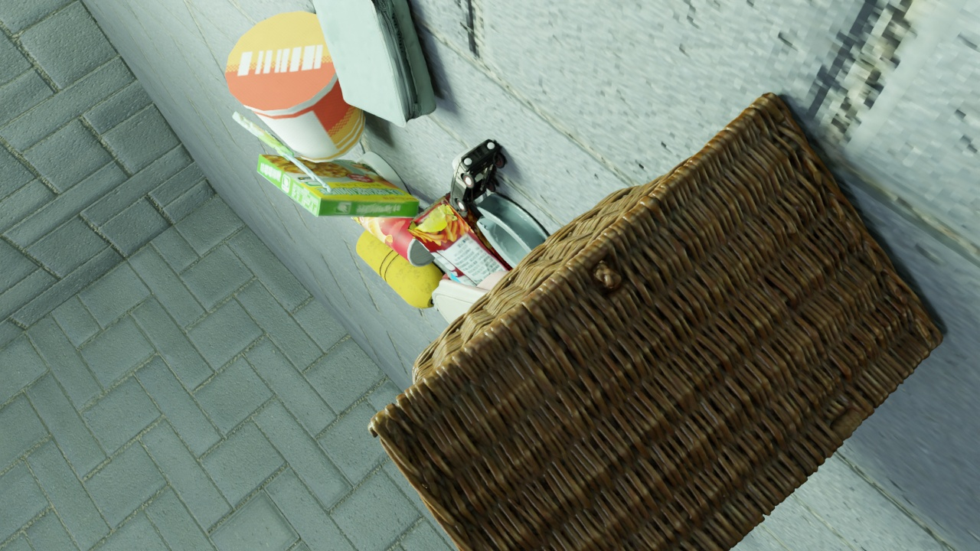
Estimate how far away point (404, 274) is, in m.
1.024
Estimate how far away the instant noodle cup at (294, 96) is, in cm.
76.7
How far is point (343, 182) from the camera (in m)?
0.830
